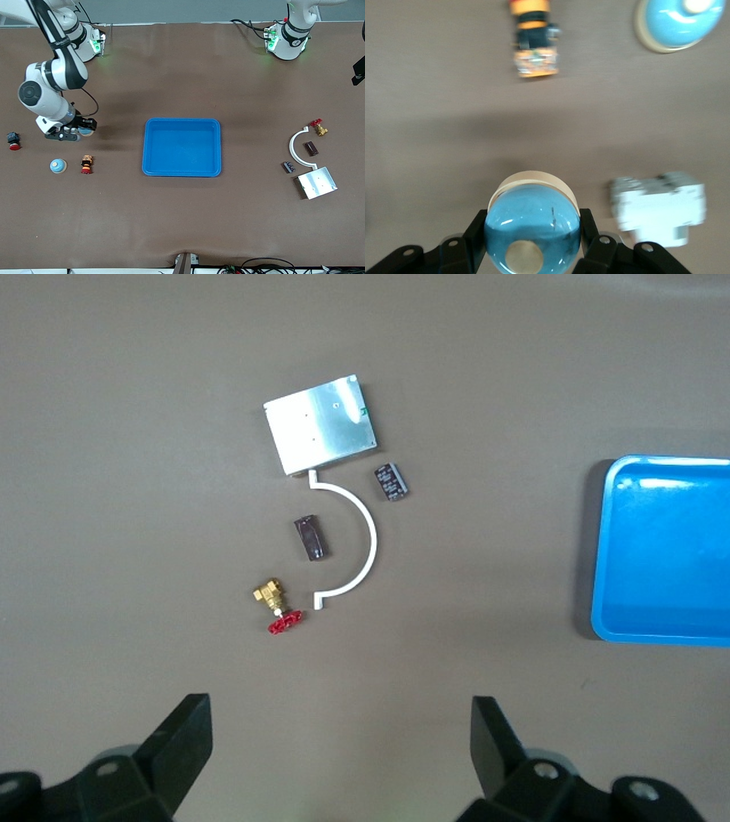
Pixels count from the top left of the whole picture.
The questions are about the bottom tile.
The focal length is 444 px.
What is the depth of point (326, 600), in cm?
65.5
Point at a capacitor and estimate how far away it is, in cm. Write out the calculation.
Location: (390, 482)
Opposite edges: (383, 465), (400, 499)
Apparent size = sqrt((400 - 383)^2 + (499 - 465)^2) = 38 px
Physical size ≈ 5.4 cm
Distance from the camera = focal length * physical size / apparent size = 444 * 5.4 / 38 = 63.1 cm
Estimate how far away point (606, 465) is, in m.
0.630
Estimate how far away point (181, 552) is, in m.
0.649
